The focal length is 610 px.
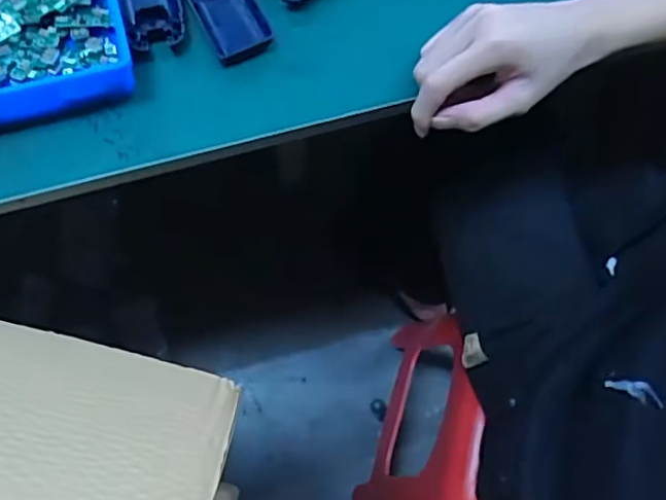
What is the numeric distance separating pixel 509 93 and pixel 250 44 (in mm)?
180

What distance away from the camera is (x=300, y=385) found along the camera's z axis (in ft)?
3.70

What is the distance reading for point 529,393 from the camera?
53.8 centimetres

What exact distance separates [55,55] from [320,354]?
0.82 meters

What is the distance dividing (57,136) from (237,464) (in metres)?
0.82

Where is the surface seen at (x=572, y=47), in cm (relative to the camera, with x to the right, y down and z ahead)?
(15.7, -13.4, 42.0)

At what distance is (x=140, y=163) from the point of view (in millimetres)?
416

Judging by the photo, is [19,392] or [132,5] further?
[132,5]

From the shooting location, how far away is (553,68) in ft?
1.36

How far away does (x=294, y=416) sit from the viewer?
112.3cm

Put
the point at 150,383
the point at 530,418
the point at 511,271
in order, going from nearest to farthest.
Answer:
the point at 150,383 < the point at 530,418 < the point at 511,271

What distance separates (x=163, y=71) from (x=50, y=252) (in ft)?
2.35

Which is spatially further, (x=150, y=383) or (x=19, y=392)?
(x=150, y=383)

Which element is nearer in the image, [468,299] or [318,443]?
[468,299]

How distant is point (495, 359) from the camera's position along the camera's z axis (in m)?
0.58

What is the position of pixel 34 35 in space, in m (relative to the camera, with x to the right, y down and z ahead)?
(-0.211, -0.152, 0.413)

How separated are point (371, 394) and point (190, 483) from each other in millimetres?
862

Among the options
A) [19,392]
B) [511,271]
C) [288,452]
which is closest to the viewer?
[19,392]

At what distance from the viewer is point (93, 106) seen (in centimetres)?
42.0

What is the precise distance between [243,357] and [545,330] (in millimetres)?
708

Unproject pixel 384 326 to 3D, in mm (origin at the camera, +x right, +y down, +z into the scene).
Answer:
(93, 142, 1152)

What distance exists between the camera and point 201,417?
358 mm

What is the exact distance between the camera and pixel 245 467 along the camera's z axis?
1.09m
